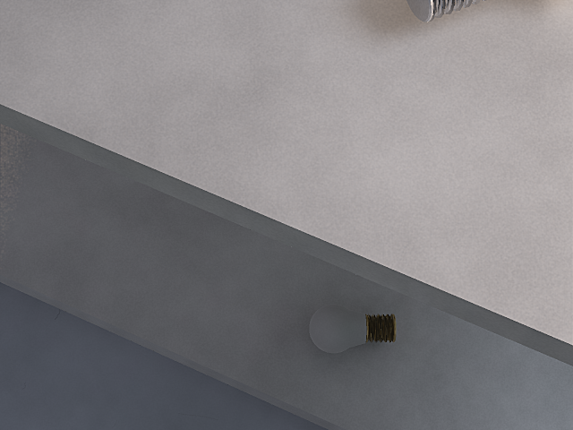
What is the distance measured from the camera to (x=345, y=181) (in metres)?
0.314

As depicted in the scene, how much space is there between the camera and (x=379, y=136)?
32.0cm

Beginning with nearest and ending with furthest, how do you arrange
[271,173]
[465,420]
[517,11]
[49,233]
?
[271,173] < [517,11] < [465,420] < [49,233]

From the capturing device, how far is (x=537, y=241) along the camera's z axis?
307 mm

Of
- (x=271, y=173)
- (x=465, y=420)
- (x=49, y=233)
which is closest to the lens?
(x=271, y=173)

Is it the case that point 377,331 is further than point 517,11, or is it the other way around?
point 377,331

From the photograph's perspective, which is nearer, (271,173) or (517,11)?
(271,173)

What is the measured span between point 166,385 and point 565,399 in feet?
0.626

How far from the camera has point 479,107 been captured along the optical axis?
0.325m

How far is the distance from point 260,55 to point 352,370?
217mm

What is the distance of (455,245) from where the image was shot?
0.306m

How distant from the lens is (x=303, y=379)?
50.2 cm

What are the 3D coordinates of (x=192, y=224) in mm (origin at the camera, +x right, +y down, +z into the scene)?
(-47, 5, 533)

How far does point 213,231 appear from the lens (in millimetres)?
532

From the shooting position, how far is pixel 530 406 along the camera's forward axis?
49.9cm

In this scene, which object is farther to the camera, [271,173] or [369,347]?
[369,347]

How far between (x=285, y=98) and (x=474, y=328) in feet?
0.753

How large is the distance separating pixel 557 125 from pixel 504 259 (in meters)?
0.048

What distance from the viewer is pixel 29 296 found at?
0.533 m

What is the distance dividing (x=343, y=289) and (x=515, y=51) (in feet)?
0.695

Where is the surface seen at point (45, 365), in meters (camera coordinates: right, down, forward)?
(-0.118, 0.074, 0.519)

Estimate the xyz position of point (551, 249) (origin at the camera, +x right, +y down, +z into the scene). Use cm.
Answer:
(7.7, 1.0, 30.6)

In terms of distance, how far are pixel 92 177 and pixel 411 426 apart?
0.202 m
